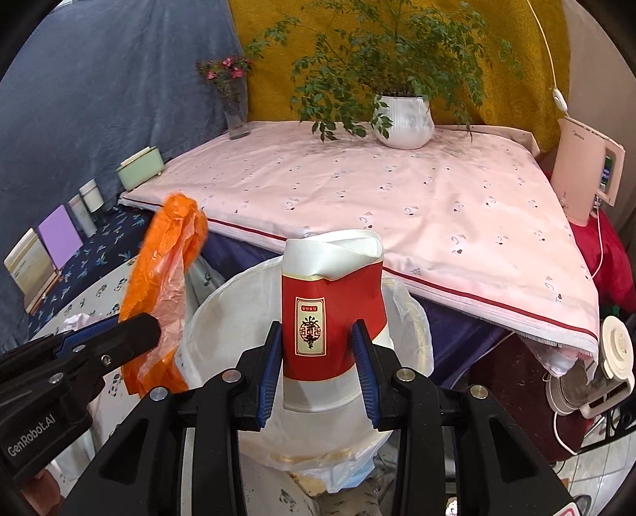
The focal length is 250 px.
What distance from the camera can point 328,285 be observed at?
0.105 metres

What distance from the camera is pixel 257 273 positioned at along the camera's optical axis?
0.317 meters

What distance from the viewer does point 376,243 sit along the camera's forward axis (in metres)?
0.124

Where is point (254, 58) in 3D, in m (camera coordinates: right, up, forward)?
(-0.275, 0.868, 0.791)

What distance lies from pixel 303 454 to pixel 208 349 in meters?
0.161

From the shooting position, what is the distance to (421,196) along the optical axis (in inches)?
14.37

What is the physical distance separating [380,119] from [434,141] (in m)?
0.197

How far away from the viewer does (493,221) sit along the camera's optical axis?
0.294 meters

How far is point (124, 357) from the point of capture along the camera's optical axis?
0.255 ft

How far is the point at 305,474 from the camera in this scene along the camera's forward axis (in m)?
0.175

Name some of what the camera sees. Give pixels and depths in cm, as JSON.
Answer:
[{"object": "potted plant", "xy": [403, 120], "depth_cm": 48.6}]

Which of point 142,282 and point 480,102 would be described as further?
point 480,102

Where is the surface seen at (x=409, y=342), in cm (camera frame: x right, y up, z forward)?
(9.2, -8.5, 23.0)

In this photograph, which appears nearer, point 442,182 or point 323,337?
point 323,337

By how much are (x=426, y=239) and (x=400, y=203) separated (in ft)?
0.312

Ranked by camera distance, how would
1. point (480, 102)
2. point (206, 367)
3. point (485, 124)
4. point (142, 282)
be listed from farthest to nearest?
point (485, 124) → point (480, 102) → point (206, 367) → point (142, 282)

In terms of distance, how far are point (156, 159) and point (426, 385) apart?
1.045 metres

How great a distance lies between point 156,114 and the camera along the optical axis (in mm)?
785
